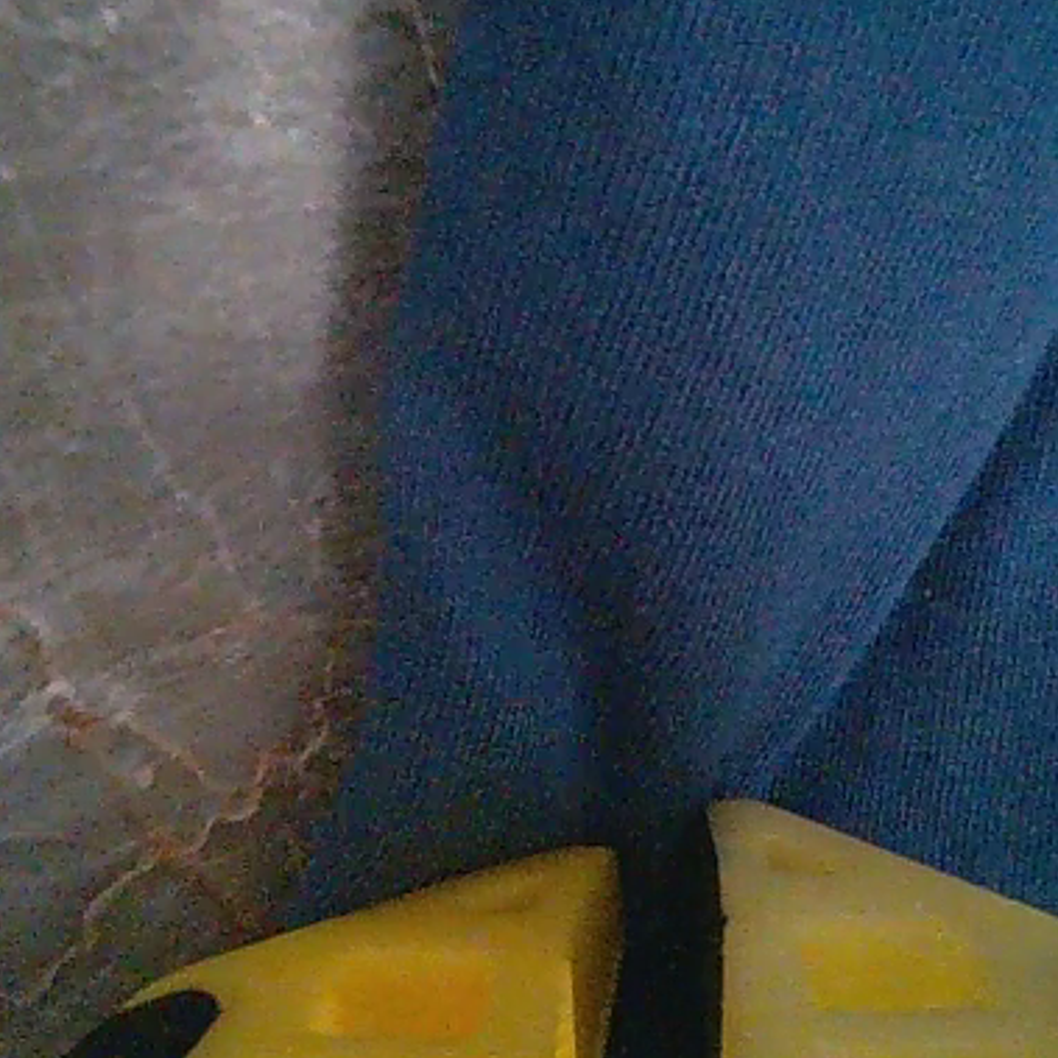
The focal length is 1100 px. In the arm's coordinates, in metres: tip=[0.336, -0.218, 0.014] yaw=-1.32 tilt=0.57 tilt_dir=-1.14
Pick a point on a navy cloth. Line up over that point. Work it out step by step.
Navy cloth: at (964, 411)
Spot straight below the gripper: (645, 861)
Error right in the picture ≈ 0.027 m
Error up in the picture ≈ 0.036 m
Picture right, in the arm's axes = (cos(yaw), sin(yaw)) = (cos(-1.32), sin(-1.32)) = (0.248, -0.969)
Picture up, in the arm's axes = (-sin(yaw), cos(yaw)) = (0.969, 0.248)
Move = error right × picture right + error up × picture up = 0.027 × (0.248, -0.969) + 0.036 × (0.969, 0.248) = (0.042, -0.017) m
Target = tip + move = (0.336, -0.218) + (0.042, -0.017) = (0.378, -0.235) m
Distance to move = √(0.042² + (-0.017)²) = 0.045 m
Already lined up (within 0.02 m)? 0.045 ≥ 0.02, so no
